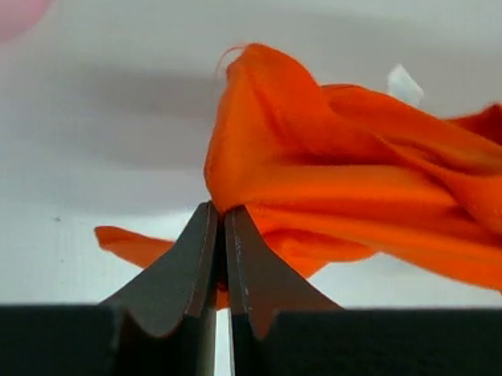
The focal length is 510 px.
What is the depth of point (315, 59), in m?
0.444
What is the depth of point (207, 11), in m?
0.425
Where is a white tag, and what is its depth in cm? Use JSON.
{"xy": [405, 84], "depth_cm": 46.1}
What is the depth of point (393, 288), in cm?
47.1
